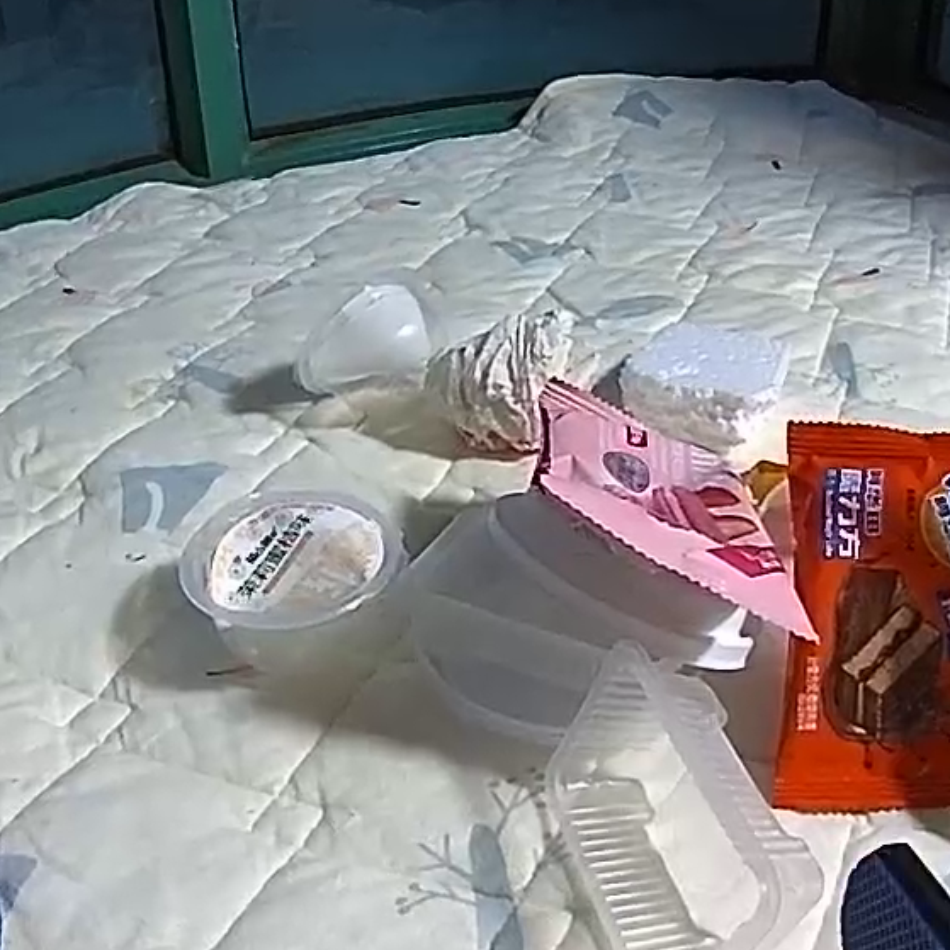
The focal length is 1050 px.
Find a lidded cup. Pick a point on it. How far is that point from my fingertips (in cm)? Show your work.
Where the fingertips would meet: at (409, 834), depth ≈ 13.1 cm
Lidded cup: at (293, 565), depth ≈ 33.3 cm
Forward = object depth - fingertip depth = 33.3 - 13.1 = 20.2 cm
Right of the fingertips ≈ -3.7 cm
Down from the fingertips ≈ -3.4 cm
Straight-line distance = √(forward² + right² + down²) = √(20.2² + (-3.7)² + (-3.4)²) = 20.8 cm
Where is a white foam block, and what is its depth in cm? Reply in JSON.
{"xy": [701, 383], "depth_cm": 41.0}
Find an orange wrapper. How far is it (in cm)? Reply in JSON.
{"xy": [915, 650], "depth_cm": 27.7}
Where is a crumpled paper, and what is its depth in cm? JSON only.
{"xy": [502, 378], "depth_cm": 39.4}
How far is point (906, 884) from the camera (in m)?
0.096
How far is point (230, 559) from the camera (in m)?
0.340
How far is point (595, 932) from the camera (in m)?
0.258
